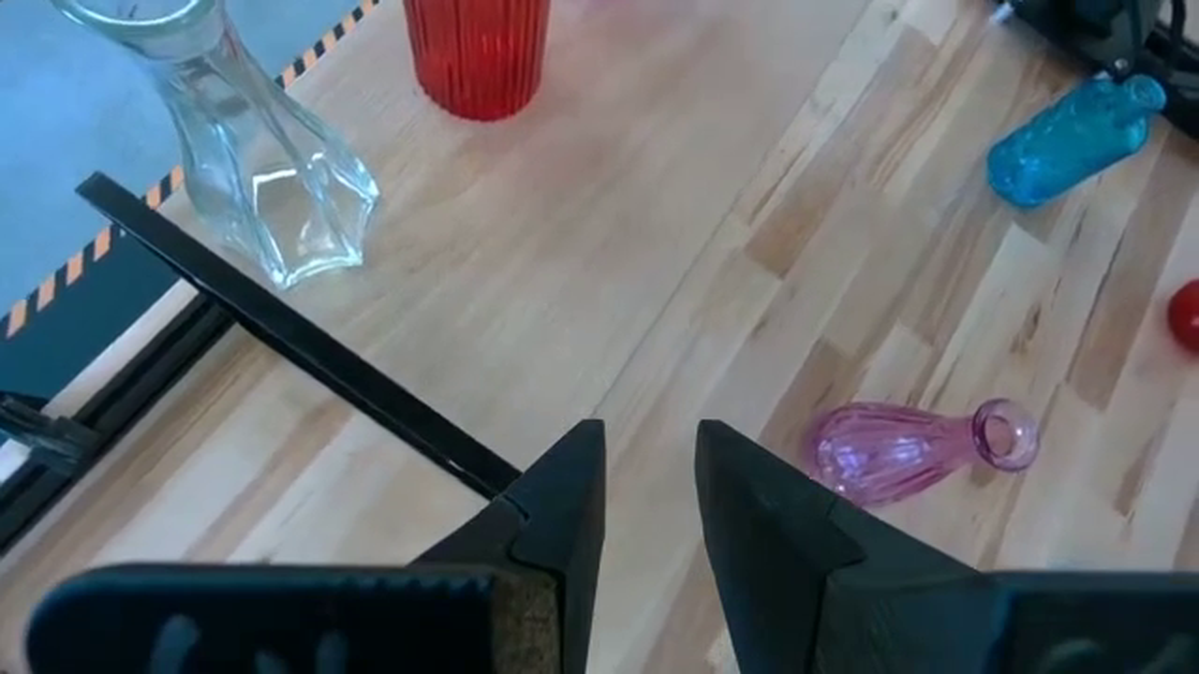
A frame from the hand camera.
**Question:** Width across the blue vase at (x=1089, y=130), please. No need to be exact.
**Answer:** around 60 mm

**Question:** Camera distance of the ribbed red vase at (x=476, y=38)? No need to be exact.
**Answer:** around 240 mm

